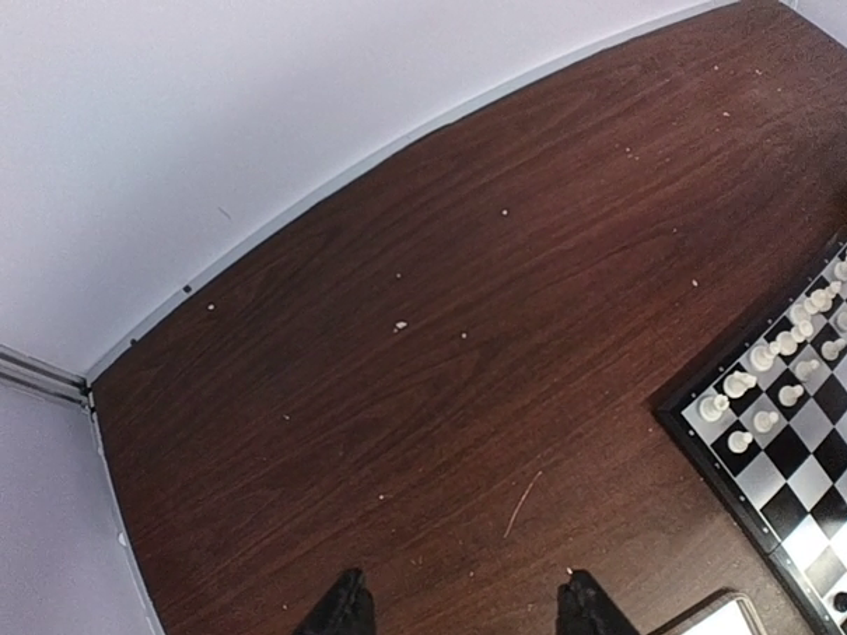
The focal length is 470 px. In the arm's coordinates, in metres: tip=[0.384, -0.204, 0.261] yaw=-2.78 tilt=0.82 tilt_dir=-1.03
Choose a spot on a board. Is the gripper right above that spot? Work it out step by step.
Board: pixel (791, 488)
Where the gripper would land: (526, 545)
Offset right in the picture ≈ 0.204 m
Offset up in the picture ≈ 0.024 m
Picture right, in the arm's axes = (cos(yaw), sin(yaw)) = (cos(-2.78), sin(-2.78)) = (-0.935, -0.354)
Picture up, in the arm's axes = (-sin(yaw), cos(yaw)) = (0.354, -0.935)
Move = offset right * picture right + offset up * picture up = 0.204 * (-0.935, -0.354) + 0.024 * (0.354, -0.935) = (-0.182, -0.095) m
Target = tip + move = (0.384, -0.204) + (-0.182, -0.095) = (0.202, -0.299) m
Length of the move = sqrt((-0.182)^2 + (-0.095)^2) = 0.205 m
Lined up (within 0.02 m)? 0.205 >= 0.02, so no
